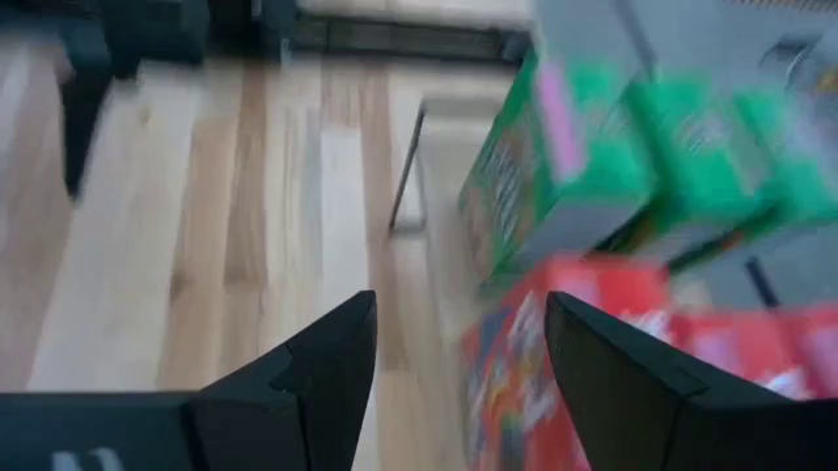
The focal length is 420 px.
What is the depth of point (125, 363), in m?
0.341
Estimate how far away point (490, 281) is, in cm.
23.6
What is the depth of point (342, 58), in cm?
53.8
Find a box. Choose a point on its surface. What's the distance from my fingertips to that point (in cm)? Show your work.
Where the fingertips would meet: pixel (467, 310), depth ≈ 10.9 cm
Box: pixel (557, 187), depth ≈ 16.6 cm
Ahead = object depth − fingertip depth = 16.6 − 10.9 = 5.7 cm
Right of the fingertips ≈ 4.1 cm
Down from the fingertips ≈ -3.8 cm
Straight-line distance = √(ahead² + right² + down²) = √(5.7² + 4.1² + (-3.8)²) = 8.0 cm
